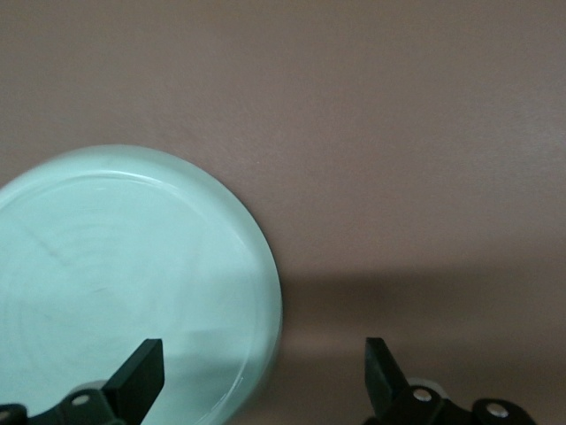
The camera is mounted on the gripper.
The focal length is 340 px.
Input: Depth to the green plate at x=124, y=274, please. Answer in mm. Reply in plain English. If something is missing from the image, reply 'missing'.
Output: The depth of the green plate at x=124, y=274 is 196 mm.
